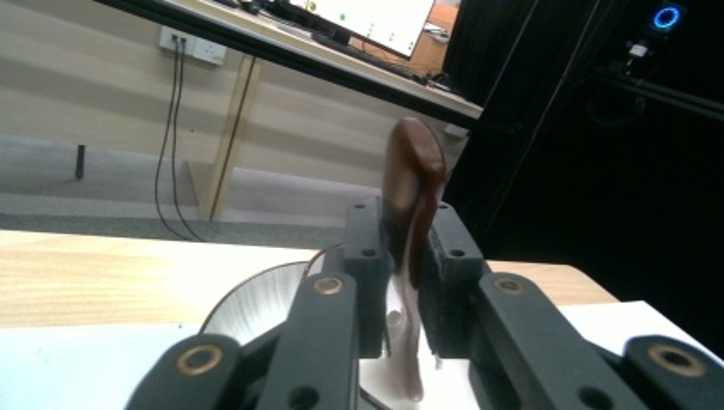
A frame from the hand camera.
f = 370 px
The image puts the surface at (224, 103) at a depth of 1.172 m.
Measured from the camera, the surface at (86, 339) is 0.170 m away.
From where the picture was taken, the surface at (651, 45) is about 1.186 m away.
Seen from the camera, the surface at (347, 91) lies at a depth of 1.398 m.
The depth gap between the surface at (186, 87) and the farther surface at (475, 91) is 0.789 m.
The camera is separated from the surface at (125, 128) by 1.059 m.
